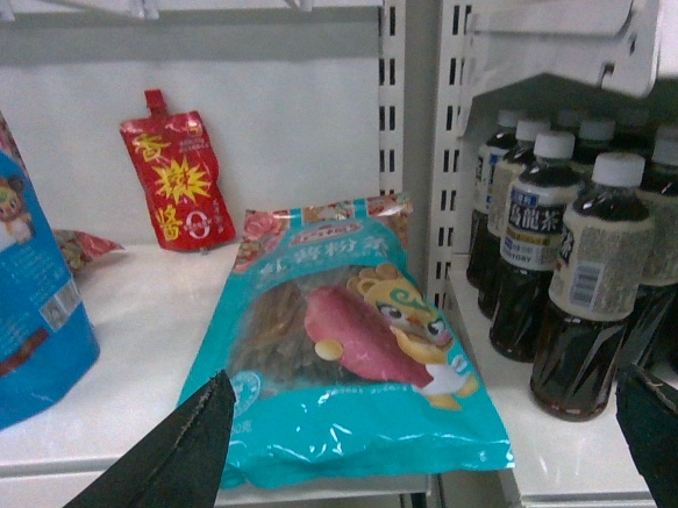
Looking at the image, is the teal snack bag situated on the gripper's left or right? Confirmed: left.
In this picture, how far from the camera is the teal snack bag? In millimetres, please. Roughly 318 mm from the viewpoint.
